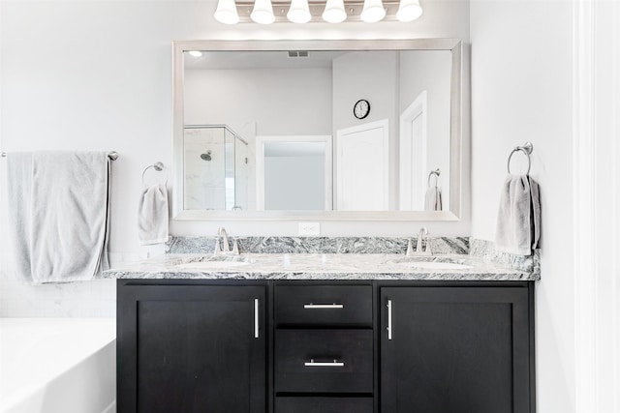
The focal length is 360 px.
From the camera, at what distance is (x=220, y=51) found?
2037 mm

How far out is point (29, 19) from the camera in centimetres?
208

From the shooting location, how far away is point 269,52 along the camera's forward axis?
6.68ft

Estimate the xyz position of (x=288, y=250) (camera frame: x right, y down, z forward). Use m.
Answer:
(-0.12, 0.25, 2.01)

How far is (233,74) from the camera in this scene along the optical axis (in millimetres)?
2031

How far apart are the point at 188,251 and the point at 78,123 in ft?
3.22

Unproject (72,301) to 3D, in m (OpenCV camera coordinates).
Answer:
(-1.37, 0.55, 2.06)

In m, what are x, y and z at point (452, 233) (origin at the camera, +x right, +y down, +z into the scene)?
(0.80, 0.15, 2.01)

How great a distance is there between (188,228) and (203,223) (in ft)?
0.30

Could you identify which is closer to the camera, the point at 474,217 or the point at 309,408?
the point at 309,408

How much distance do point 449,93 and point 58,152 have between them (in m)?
2.21

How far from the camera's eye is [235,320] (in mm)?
1425

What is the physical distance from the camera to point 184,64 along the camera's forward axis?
80.4 inches

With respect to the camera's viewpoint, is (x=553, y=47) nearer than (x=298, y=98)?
Yes

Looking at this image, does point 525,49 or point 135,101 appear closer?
point 525,49

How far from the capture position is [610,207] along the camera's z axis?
3.54ft

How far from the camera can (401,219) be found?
201 centimetres

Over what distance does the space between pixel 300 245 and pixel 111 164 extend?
46.6 inches

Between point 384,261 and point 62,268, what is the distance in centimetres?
173

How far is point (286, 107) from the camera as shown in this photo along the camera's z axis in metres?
2.02

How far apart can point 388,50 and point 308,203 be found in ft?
3.20
